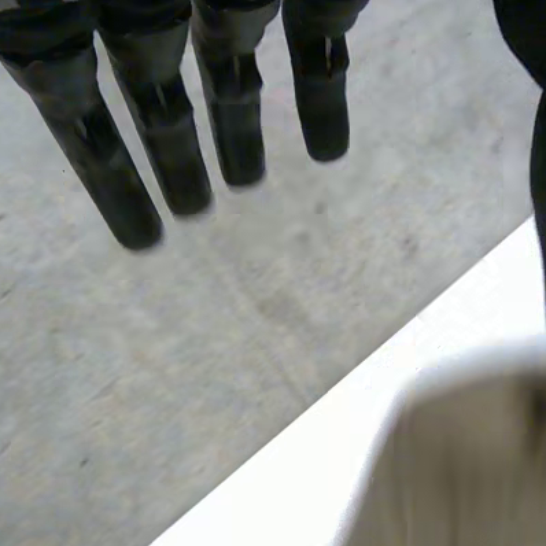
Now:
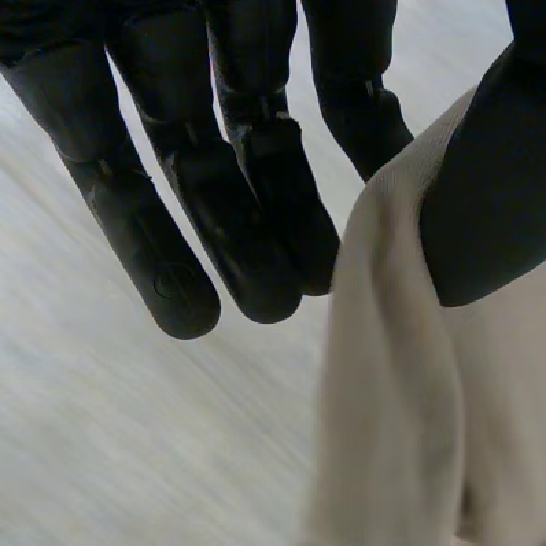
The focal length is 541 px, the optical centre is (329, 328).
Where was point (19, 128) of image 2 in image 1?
out of view
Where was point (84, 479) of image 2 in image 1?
out of view
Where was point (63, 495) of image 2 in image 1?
out of view
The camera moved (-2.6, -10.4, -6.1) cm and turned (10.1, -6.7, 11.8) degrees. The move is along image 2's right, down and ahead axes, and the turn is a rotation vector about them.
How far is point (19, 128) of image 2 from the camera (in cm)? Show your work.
In image 1: out of view, so can't triangulate
Depth ≈ 62.7 cm
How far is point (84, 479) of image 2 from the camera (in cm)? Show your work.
In image 1: out of view, so can't triangulate
Depth ≈ 54.8 cm
